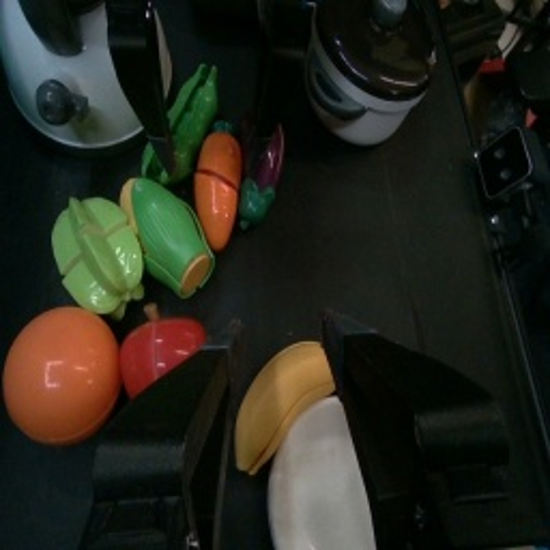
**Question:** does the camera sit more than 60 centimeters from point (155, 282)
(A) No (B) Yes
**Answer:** A

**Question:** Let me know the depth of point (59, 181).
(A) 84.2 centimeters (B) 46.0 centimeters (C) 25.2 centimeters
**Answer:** C

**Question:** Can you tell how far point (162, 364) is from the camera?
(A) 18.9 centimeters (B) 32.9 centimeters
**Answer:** A

